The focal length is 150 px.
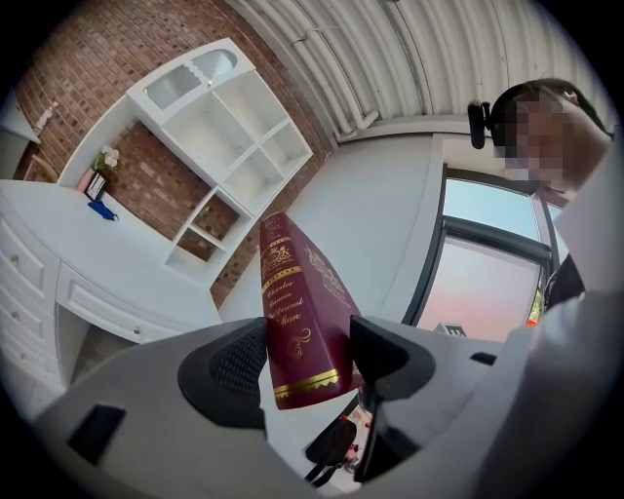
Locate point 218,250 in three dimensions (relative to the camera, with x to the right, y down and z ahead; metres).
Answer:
(-0.587, 0.019, 0.850)

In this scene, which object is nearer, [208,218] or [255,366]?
[255,366]

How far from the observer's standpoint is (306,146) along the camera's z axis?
93.3cm

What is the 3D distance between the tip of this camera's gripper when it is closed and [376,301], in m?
0.597

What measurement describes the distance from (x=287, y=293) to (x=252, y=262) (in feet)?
3.986

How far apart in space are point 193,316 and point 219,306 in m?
0.736

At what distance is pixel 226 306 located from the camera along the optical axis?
1083 mm

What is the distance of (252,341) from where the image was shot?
0.068 m

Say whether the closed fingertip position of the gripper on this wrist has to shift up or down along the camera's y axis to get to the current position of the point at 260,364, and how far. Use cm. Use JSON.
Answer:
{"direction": "down", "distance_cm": 1.9}

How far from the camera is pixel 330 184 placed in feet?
4.033

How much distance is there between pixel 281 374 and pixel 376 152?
64.08 inches

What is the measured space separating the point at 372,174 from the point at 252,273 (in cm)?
125.4

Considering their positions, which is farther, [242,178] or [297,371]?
[242,178]

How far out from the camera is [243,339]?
0.199 feet

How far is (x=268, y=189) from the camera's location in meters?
0.925

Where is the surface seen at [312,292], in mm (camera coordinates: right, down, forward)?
(1, 30, 95)

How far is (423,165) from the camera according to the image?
0.854m

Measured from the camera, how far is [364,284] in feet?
2.210

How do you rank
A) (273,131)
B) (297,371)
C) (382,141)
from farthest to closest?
(382,141)
(273,131)
(297,371)

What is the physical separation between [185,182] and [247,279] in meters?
0.834

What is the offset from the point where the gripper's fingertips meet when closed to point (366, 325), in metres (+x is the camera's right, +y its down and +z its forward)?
(0.022, -0.011, -0.038)

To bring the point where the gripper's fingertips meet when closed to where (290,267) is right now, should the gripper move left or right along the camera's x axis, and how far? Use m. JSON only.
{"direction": "left", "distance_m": 0.023}

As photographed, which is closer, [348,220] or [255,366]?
[255,366]

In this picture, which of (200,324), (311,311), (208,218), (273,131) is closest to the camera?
(311,311)

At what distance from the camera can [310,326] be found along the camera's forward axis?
0.077m

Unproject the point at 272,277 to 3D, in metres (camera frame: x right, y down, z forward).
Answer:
(-0.029, 0.022, 0.106)

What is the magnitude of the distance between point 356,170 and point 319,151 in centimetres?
51.9
